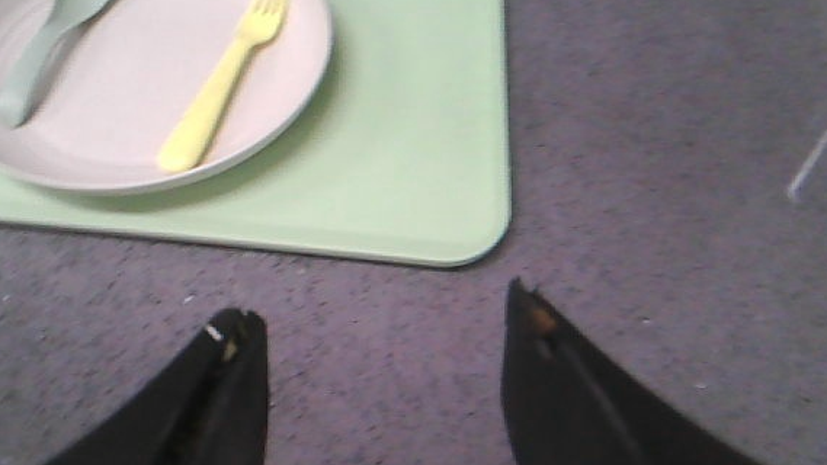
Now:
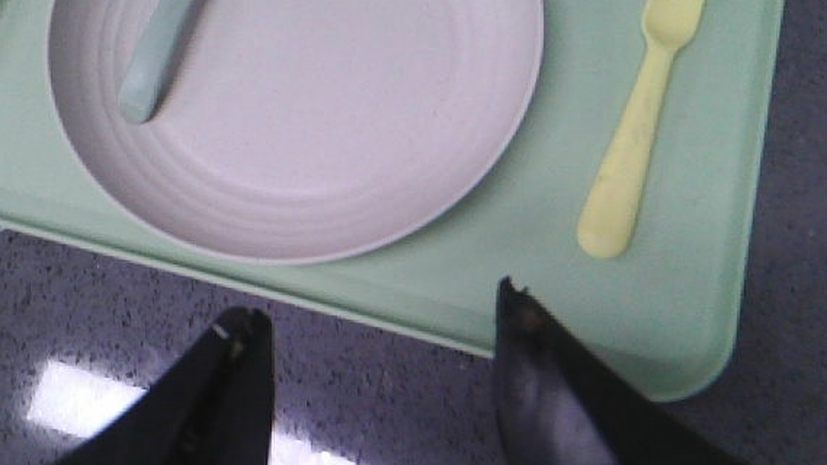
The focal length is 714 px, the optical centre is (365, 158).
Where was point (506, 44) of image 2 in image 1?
[313, 50]
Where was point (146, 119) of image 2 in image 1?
[20, 123]
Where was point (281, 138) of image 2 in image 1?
[138, 128]
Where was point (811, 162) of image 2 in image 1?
[543, 104]
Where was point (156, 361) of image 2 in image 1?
[24, 305]
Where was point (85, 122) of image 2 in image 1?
out of view
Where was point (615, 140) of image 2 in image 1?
[401, 102]
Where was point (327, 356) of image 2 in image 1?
[182, 279]
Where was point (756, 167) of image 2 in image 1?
[501, 103]
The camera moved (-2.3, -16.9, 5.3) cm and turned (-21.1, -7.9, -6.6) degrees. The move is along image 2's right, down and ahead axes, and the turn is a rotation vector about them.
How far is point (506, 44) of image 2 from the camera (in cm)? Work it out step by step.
In image 1: (313, 50)
Lens distortion: small
Without the rotation = (313, 50) rotated by (21.1, 7.9, 6.6) degrees = (444, -250)
Disparity in y = -250 - 44 = -294 px
Pixels from centre = -250 - 158 = -408 px
Depth = (focal length · move down - pixels from centre · move ahead) / disparity = (714 · (-16.9) - (-408) · 5.3) / (-294) = (-12066.6 - (-2162.4)) / (-294) = -9904.2 / (-294) = 33.7 cm
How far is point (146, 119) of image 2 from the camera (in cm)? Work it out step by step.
In image 1: (20, 123)
Lens distortion: small
Without the rotation = (20, 123) rotated by (21.1, 7.9, 6.6) degrees = (130, -185)
Disparity in y = -185 - 119 = -304 px
Pixels from centre = -185 - 158 = -343 px
Depth = (focal length · move down - pixels from centre · move ahead) / disparity = (714 · (-16.9) - (-343) · 5.3) / (-304) = (-12066.6 - (-1817.9)) / (-304) = -10248.7 / (-304) = 33.7 cm
